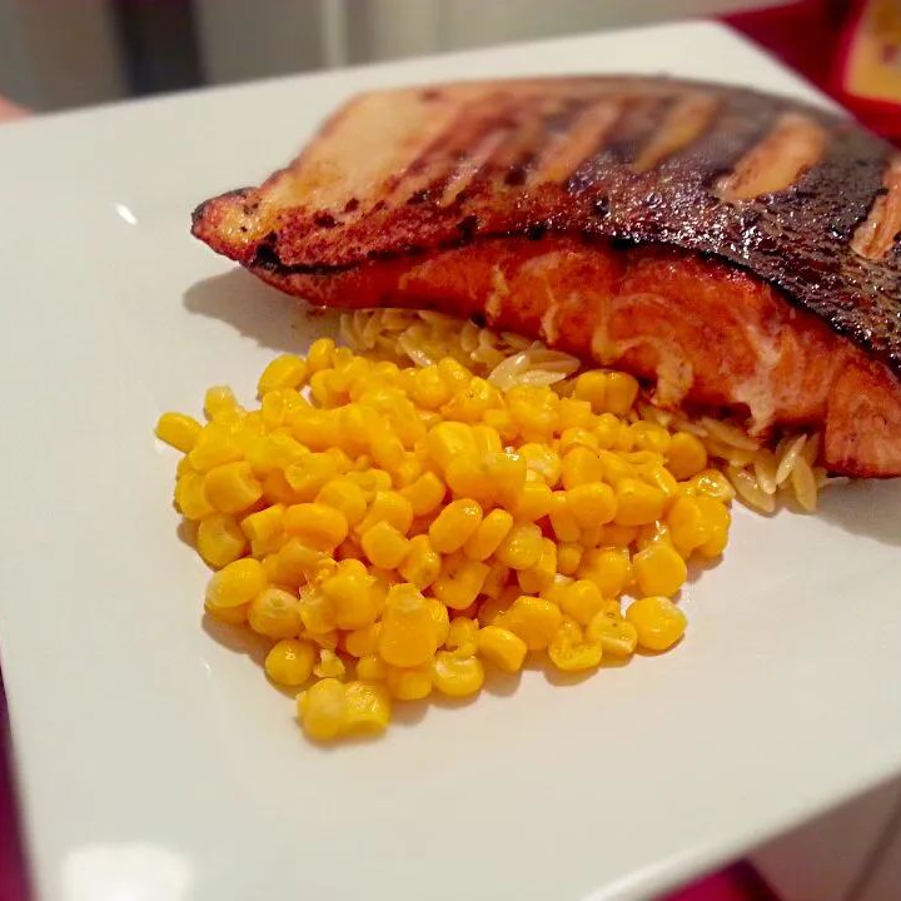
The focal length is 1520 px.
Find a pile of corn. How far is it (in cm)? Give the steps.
Position in the image: (437, 524)
Opposite edges: (177, 504), (727, 529)
Span in the image = sqrt((727 - 177)^2 + (529 - 504)^2) = 551 px
True span: about 8.7 cm
Depth = focal length * true span / span in the image = 1520 * 8.7 / 551 = 24.0 cm
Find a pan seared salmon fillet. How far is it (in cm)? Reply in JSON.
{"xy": [656, 252], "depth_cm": 26.6}
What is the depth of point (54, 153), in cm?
31.4
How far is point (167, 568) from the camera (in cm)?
23.7
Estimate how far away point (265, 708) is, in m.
0.224
